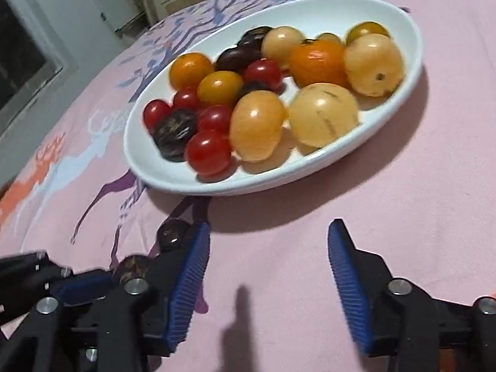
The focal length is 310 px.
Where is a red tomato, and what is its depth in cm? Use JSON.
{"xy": [156, 110], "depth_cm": 25.6}
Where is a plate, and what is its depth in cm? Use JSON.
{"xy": [337, 13], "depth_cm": 29.4}
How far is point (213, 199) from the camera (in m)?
0.201
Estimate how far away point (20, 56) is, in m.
1.154
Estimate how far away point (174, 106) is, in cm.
26.4
